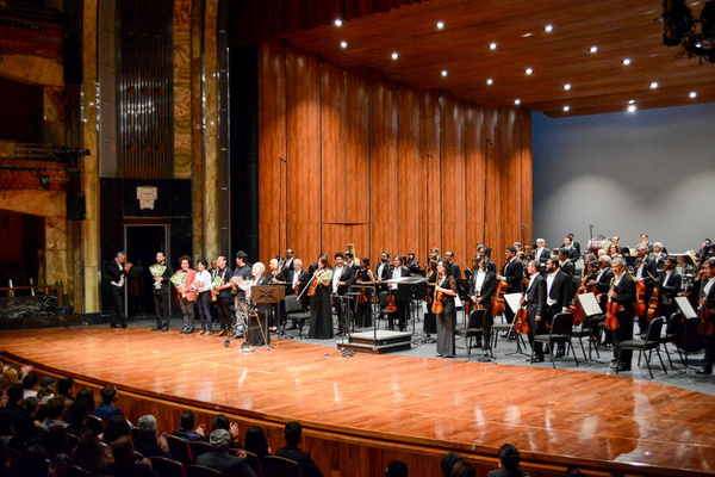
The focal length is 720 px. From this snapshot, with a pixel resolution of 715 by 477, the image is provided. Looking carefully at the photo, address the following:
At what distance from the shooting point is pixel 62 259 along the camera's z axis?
43.6ft

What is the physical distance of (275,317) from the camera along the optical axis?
39.4 ft

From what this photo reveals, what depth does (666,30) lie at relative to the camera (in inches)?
294

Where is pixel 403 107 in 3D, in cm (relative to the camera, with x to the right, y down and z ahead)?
(113, -321, 1764)

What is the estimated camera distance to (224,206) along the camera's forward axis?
14.0 metres

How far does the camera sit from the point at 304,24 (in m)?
12.9

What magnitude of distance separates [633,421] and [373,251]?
1094 cm

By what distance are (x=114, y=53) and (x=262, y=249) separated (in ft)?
15.3

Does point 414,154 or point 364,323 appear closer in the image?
point 364,323

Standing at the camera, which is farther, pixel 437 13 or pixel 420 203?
pixel 420 203

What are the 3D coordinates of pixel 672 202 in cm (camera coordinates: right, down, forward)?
(899, -104, 2044)

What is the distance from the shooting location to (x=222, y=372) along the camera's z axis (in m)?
8.48

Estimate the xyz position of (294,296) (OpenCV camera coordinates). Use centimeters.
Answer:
(-99, 92, 1137)

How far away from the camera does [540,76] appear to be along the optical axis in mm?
16922

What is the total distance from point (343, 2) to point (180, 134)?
417 centimetres

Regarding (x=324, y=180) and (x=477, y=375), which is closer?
(x=477, y=375)

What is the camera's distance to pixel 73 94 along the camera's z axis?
13320 millimetres

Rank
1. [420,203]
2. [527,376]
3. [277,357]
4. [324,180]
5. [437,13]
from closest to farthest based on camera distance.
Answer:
[527,376], [277,357], [437,13], [324,180], [420,203]

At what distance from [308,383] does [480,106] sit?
14.1 metres

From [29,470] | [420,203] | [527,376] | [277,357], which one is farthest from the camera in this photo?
[420,203]

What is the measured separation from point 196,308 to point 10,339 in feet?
11.9

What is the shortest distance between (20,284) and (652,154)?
1696 centimetres

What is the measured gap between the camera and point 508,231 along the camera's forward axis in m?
21.1
